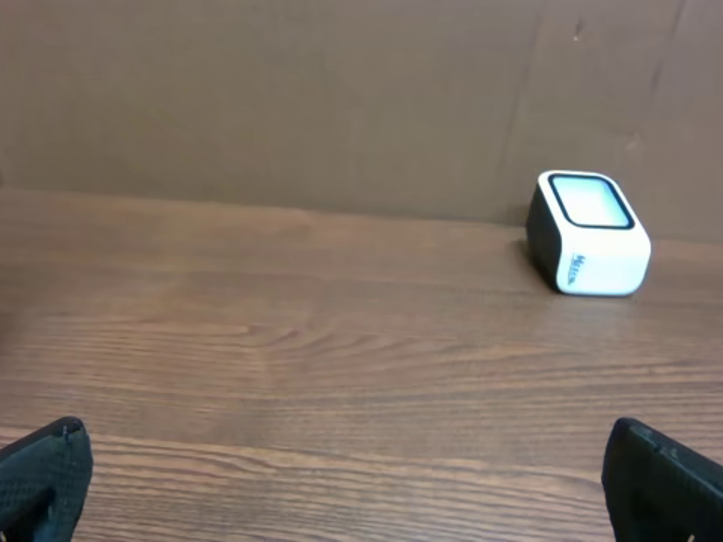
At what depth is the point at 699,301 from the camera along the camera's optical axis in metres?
0.51

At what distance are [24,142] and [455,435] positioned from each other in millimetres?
636

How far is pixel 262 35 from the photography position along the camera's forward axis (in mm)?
541

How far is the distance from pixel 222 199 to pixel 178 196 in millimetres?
59

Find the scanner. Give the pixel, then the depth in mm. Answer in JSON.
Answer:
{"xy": [589, 234], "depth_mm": 474}

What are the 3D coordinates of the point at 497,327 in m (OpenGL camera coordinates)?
(0.119, -0.050, -0.434)

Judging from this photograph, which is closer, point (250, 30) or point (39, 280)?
point (39, 280)

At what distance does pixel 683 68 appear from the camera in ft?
1.80

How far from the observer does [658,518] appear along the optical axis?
7.6 centimetres

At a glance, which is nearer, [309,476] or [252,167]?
[309,476]

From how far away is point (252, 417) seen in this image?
31.7 centimetres

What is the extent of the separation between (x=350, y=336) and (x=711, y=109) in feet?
1.64

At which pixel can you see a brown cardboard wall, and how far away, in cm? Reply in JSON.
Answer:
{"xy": [308, 91], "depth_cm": 56.9}

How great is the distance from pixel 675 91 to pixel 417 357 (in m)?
0.44

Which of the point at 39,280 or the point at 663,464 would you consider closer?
the point at 663,464

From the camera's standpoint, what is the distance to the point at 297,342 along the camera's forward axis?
0.39 metres

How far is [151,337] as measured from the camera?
1.236 feet

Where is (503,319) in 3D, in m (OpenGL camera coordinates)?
(0.127, -0.044, -0.445)

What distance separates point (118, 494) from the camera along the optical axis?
10.23 inches
